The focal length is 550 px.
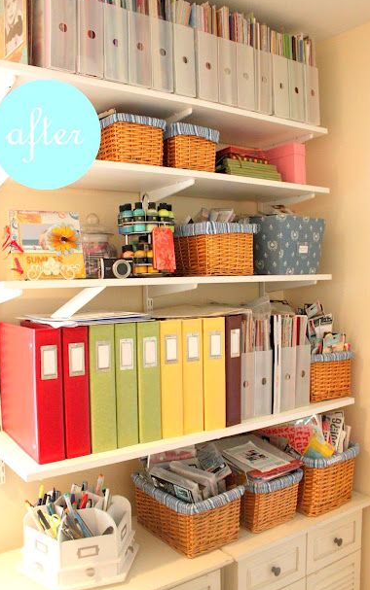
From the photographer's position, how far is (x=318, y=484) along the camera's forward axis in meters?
1.94

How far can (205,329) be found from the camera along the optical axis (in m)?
1.71

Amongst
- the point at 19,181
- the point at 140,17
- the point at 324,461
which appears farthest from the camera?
the point at 324,461

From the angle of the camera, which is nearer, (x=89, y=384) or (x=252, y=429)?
(x=89, y=384)

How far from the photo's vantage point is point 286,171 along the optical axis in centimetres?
208

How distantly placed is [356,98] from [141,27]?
933 mm

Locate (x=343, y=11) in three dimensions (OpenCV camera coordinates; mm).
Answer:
(565, -1016, 1960)

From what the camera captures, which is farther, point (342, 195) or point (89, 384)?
point (342, 195)

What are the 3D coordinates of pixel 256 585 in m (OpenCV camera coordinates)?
(0.23, 0.92, 1.75)

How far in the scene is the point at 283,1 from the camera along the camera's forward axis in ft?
6.19

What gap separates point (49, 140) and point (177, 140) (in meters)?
0.50

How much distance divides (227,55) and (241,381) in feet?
3.50

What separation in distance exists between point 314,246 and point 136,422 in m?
0.93

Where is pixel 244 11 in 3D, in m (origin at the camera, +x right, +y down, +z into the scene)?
(0.21, -1.02, 1.96)

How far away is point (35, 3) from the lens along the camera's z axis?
4.80ft

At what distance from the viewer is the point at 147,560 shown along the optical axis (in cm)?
165

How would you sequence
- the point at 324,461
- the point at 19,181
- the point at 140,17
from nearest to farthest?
the point at 19,181 → the point at 140,17 → the point at 324,461

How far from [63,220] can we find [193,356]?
564 millimetres

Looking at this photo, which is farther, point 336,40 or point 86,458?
point 336,40

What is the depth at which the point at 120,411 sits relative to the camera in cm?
157

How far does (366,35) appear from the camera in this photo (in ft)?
6.75

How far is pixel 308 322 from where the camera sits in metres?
2.07

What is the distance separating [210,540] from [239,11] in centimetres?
179
